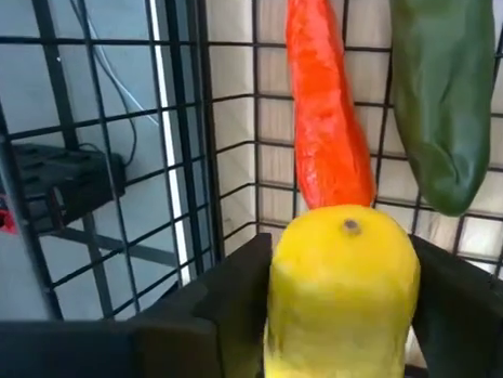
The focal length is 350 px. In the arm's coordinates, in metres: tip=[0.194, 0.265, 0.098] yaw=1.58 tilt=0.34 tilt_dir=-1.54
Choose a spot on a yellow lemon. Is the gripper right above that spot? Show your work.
Yellow lemon: at (343, 286)
Going straight down, the gripper lands at: (336, 247)
Error right in the picture: about 0.010 m
Error up in the picture: about 0.011 m (measured parallel to the ground, though from here the point appears below the landing spot)
Picture right, in the arm's axes = (cos(yaw), sin(yaw)) = (cos(1.58), sin(1.58)) = (-0.009, 1.000)
Picture up, in the arm's axes = (-sin(yaw), cos(yaw)) = (-1.000, -0.009)
Move = error right * picture right + error up * picture up = 0.010 * (-0.009, 1.000) + 0.011 * (-1.000, -0.009) = (-0.011, 0.010) m
Goal = tip + move = (0.194, 0.265) + (-0.011, 0.010) = (0.183, 0.275) m
Length of the move = sqrt((-0.011)^2 + 0.010^2) = 0.015 m
Lined up (within 0.02 m)? 0.015 < 0.02, so yes
